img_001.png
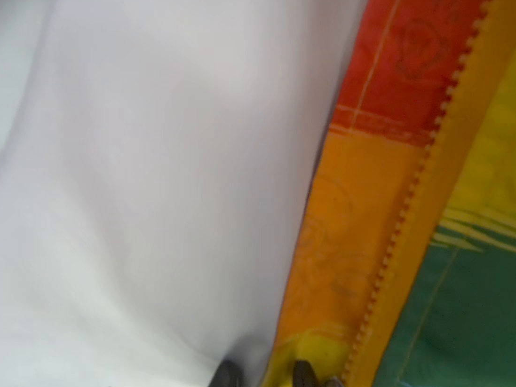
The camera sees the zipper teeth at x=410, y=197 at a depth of 7.8 cm.
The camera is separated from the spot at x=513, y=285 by 8.0 cm.
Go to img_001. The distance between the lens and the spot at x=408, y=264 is 8.0 cm.
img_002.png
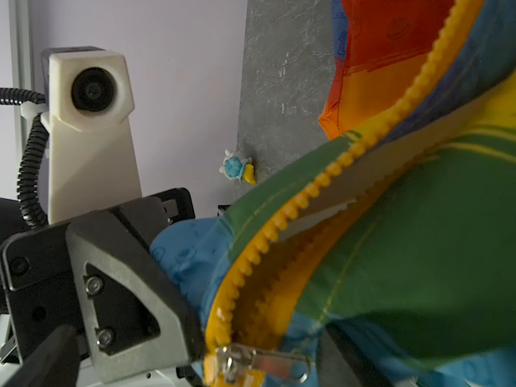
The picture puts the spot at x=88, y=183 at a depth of 14.3 cm.
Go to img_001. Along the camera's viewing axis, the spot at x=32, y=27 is 7.8 cm out.
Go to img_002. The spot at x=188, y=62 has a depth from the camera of 60.5 cm.
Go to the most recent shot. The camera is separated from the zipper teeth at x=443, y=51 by 8.7 cm.
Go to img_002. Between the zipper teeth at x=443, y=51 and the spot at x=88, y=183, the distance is 13.4 cm.
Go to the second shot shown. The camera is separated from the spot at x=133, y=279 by 10.2 cm.
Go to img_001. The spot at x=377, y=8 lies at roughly 7.1 cm from the camera.
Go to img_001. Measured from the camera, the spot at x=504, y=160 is 7.3 cm away.
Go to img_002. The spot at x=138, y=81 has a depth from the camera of 58.2 cm.
